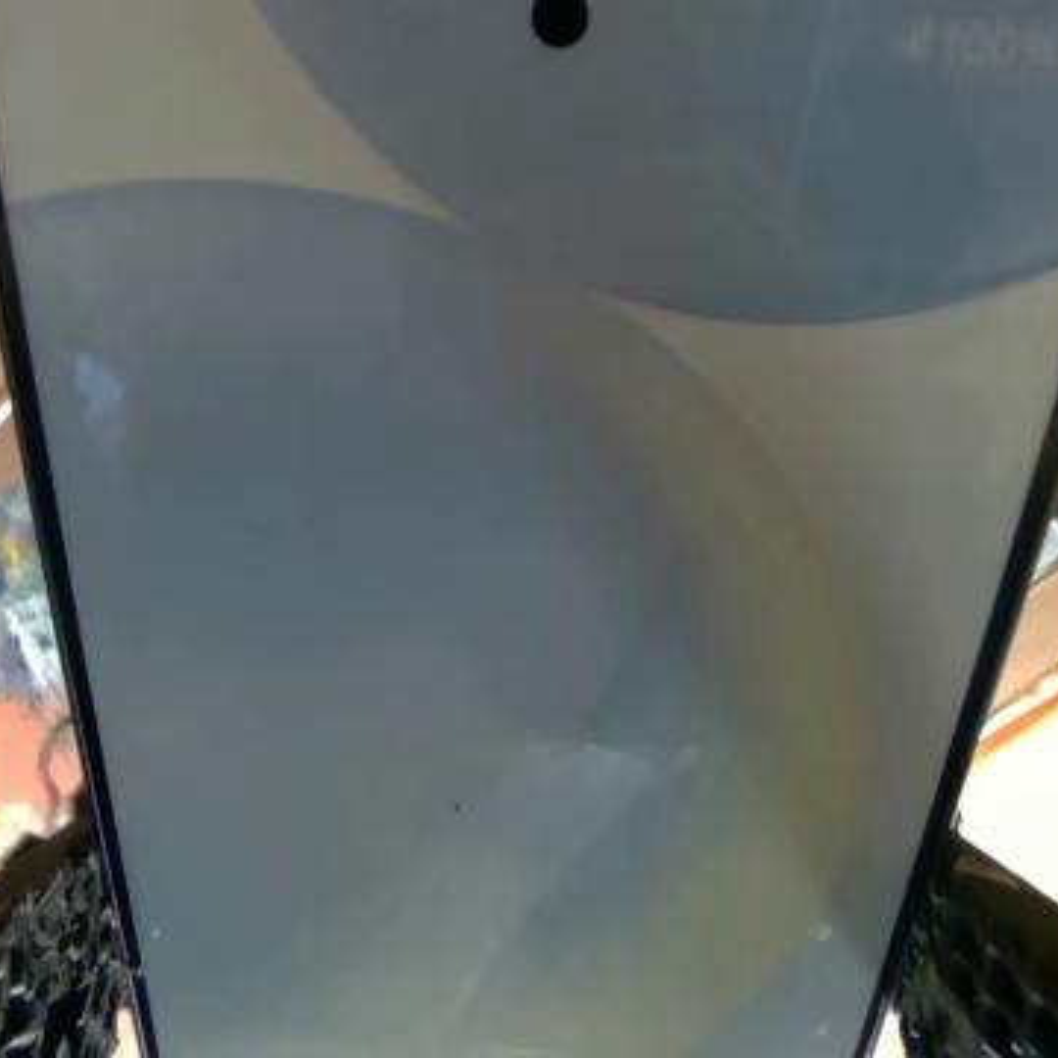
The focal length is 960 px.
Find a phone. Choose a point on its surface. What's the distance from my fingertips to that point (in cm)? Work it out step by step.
Where the fingertips would meet: pixel (519, 868), depth ≈ 9.5 cm
Phone: pixel (556, 310), depth ≈ 6.6 cm
Forward = object depth − fingertip depth = 6.6 − 9.5 = -2.9 cm
Right of the fingertips ≈ 0.3 cm
Down from the fingertips ≈ -4.9 cm
Distance = √(forward² + right² + down²) = √((-2.9)² + 0.3² + (-4.9)²) = 5.7 cm
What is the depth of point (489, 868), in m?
0.087
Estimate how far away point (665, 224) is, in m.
0.064
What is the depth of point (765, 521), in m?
0.072
